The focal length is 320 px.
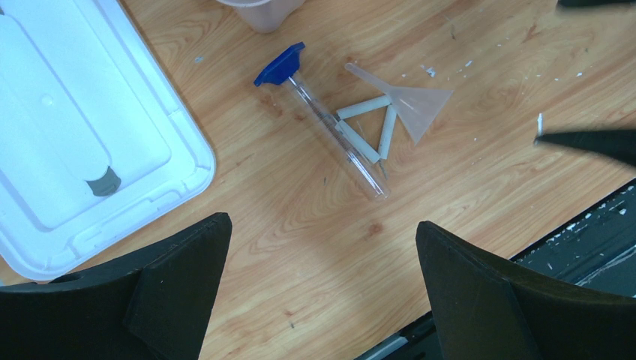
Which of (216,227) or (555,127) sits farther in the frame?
(555,127)

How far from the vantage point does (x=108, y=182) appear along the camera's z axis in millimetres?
316

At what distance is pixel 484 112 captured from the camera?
0.342m

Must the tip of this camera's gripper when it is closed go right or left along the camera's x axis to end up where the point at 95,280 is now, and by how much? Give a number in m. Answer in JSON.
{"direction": "left", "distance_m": 0.050}

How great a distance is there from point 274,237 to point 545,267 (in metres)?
0.309

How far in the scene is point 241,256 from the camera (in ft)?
1.109

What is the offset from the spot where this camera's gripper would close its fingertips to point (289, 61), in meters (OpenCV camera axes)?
(-0.028, -0.123, 0.129)

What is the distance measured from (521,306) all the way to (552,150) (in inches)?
14.07

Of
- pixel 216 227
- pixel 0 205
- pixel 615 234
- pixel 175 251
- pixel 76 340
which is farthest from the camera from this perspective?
pixel 615 234

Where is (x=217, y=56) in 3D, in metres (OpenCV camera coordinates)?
(-0.103, -0.124, 0.314)

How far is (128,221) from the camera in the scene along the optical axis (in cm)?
32.0

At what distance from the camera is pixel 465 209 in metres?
0.352

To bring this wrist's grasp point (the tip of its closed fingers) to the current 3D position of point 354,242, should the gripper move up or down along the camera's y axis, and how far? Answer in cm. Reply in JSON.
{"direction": "down", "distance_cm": 4.5}

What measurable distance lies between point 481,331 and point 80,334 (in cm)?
9.3

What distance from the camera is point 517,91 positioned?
1.121 feet

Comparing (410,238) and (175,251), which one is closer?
(175,251)

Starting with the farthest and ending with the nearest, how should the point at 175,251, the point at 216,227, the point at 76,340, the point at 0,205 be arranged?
1. the point at 0,205
2. the point at 216,227
3. the point at 175,251
4. the point at 76,340

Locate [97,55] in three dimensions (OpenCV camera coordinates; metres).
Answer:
(-0.214, -0.121, 0.302)

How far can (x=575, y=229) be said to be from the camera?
36.5 cm

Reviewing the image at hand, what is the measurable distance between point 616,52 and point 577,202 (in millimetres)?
165

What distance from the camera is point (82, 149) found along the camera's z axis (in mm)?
311

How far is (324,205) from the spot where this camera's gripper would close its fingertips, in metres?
0.190

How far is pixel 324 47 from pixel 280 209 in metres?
0.169

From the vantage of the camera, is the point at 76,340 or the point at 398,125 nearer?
the point at 76,340

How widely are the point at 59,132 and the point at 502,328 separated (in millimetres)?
385

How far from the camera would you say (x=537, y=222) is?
0.360 meters

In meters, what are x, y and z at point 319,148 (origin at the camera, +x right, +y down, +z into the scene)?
(-0.004, -0.035, 0.332)
